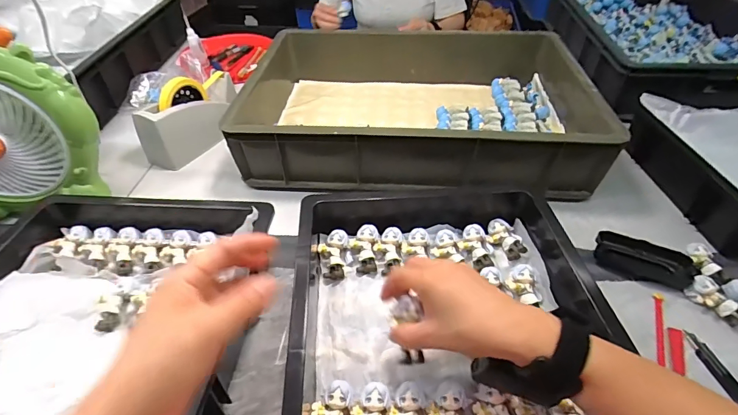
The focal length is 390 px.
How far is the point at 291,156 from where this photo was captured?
2.055ft

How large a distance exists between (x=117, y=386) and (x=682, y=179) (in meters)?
0.694

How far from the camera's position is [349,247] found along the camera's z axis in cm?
50.7

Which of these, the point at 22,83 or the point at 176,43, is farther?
the point at 176,43

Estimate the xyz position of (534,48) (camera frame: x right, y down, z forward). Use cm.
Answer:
(35.0, -33.6, 83.0)

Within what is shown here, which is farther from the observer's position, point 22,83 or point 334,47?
point 334,47

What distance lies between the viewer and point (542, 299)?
18.45 inches

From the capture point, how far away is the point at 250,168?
63.9cm

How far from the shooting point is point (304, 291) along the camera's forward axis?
40.0 cm

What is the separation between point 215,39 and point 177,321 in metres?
1.015

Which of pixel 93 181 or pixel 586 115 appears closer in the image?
pixel 93 181

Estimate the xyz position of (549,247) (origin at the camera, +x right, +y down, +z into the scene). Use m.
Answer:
(0.230, 0.052, 0.500)

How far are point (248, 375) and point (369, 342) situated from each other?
0.452ft

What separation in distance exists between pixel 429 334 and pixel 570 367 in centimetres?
10.5

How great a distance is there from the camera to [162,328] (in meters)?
0.205

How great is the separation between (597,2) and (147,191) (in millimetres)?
1110

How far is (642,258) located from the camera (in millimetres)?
522

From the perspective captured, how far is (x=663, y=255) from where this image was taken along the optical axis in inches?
20.15

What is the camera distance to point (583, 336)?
0.968 ft

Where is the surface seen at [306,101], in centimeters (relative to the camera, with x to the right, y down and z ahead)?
(-13.2, -22.5, 83.2)

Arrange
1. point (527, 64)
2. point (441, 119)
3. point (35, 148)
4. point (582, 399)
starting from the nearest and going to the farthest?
point (582, 399)
point (35, 148)
point (441, 119)
point (527, 64)

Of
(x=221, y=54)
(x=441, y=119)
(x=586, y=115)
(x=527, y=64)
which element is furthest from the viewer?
(x=221, y=54)

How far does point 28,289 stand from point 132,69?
0.599 metres
